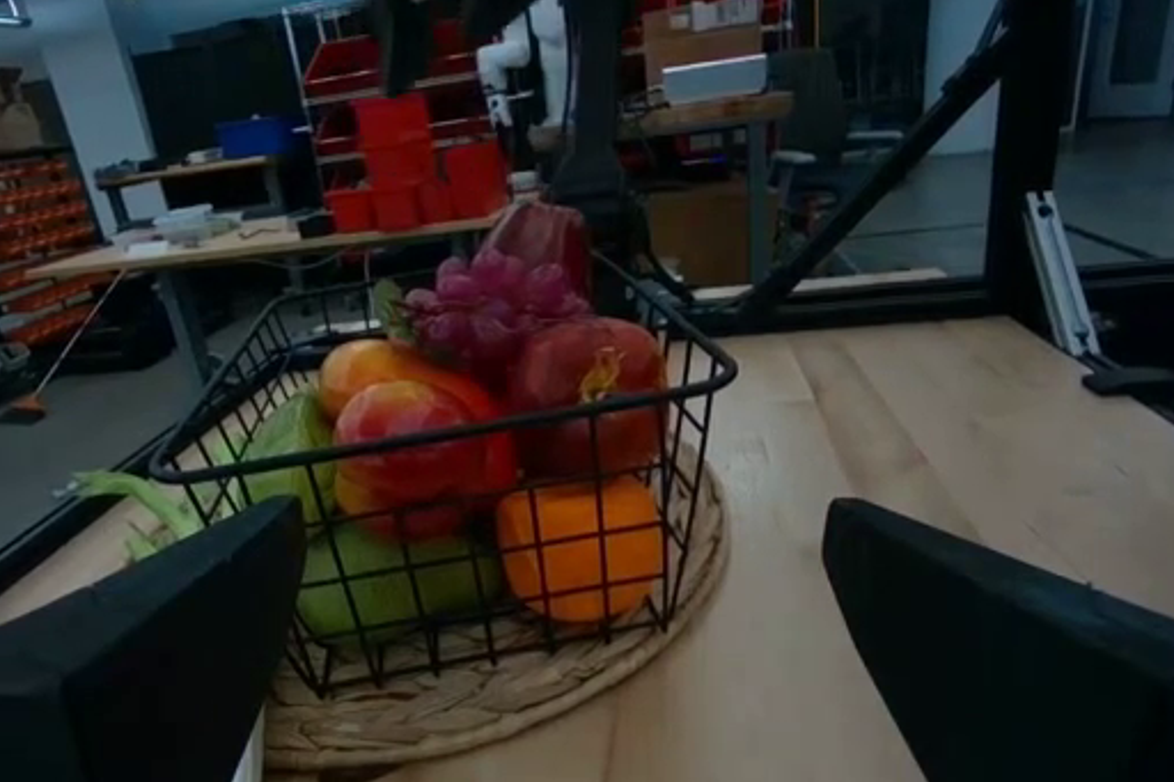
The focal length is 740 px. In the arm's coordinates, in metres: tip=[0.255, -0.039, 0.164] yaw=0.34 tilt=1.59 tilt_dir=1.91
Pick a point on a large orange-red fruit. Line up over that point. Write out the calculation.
Large orange-red fruit: pixel (590, 358)
Spot straight below the gripper: below the picture
Error right in the picture ≈ 0.022 m
Error up in the picture ≈ 0.217 m
Picture right, in the arm's axes = (cos(yaw), sin(yaw)) = (cos(0.34), sin(0.34)) = (0.943, 0.333)
Picture up, in the arm's axes = (-sin(yaw), cos(yaw)) = (-0.333, 0.943)
Move = error right · picture right + error up · picture up = 0.022 · (0.943, 0.333) + 0.217 · (-0.333, 0.943) = (-0.052, 0.212) m
Goal = tip + move = (0.255, -0.039) + (-0.052, 0.212) = (0.203, 0.173) m
Length of the move = √((-0.052)² + 0.212²) = 0.218 m
Already lined up (within 0.02 m)? 0.218 ≥ 0.02, so no
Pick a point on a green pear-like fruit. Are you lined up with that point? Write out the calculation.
Green pear-like fruit: pixel (381, 592)
Spot straight below the gripper: below the picture
Error right in the picture ≈ -0.077 m
Error up in the picture ≈ 0.180 m
Picture right, in the arm's axes = (cos(yaw), sin(yaw)) = (cos(0.34), sin(0.34)) = (0.943, 0.333)
Picture up, in the arm's axes = (-sin(yaw), cos(yaw)) = (-0.333, 0.943)
Move = error right · picture right + error up · picture up = -0.077 · (0.943, 0.333) + 0.180 · (-0.333, 0.943) = (-0.133, 0.144) m
Goal = tip + move = (0.255, -0.039) + (-0.133, 0.144) = (0.122, 0.105) m
Length of the move = √((-0.133)² + 0.144²) = 0.196 m
Lined up (within 0.02 m)? 0.196 ≥ 0.02, so no
